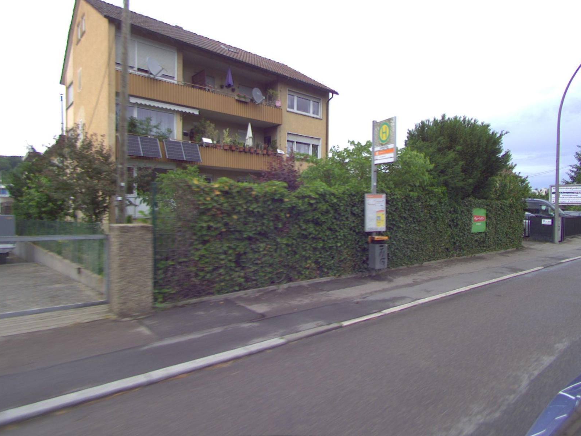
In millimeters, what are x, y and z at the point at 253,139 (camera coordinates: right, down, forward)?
(-2303, -4702, 22259)

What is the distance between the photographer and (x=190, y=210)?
226 inches

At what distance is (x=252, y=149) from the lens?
783 inches

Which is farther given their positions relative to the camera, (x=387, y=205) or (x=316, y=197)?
(x=387, y=205)

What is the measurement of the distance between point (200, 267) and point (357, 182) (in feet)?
16.8

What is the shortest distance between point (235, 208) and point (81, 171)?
933 centimetres

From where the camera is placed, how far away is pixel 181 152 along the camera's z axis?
55.5ft

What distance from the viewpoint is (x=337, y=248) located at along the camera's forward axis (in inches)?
314

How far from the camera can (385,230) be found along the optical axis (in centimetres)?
899

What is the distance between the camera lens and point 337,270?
796 centimetres

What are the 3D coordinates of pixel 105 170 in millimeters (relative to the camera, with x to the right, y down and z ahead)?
(-6524, -1618, 12516)

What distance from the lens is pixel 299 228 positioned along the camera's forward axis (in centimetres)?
718

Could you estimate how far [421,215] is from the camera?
996 centimetres

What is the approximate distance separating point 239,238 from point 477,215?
961 centimetres

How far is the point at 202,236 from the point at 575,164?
49497mm

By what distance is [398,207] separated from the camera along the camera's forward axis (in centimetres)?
930

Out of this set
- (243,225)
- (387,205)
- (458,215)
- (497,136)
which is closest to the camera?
(243,225)

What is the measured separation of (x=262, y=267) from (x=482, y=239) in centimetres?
968

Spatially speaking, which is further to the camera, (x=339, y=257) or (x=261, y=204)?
(x=339, y=257)

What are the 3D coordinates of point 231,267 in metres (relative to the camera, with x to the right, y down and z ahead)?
(-1.03, 0.83, 6.26)

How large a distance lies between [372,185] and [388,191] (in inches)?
34.1

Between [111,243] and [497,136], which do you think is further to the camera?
[497,136]

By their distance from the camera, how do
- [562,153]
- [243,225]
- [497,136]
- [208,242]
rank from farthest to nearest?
[562,153] → [497,136] → [243,225] → [208,242]
